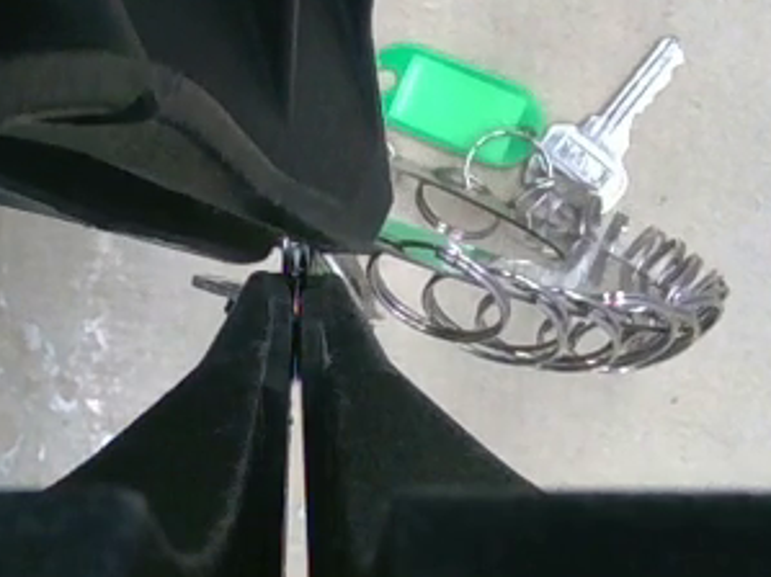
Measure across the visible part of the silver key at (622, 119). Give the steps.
True size ≈ 4.3 cm
Edge pixels: (572, 179), (680, 50)
Size in pixels = √((680 − 572)² + (179 − 50)²) = 168 px
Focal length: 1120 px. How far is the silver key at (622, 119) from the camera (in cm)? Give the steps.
Depth = focal length × true size / size in pixels = 1120 × 4.3 / 168 = 28.7 cm
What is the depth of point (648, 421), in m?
0.294
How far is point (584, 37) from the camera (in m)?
0.289
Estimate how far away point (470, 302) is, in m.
0.296
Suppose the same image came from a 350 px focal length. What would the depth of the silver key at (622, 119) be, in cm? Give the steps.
Depth = focal length × true size / size in pixels = 350 × 4.3 / 168 = 9.0 cm
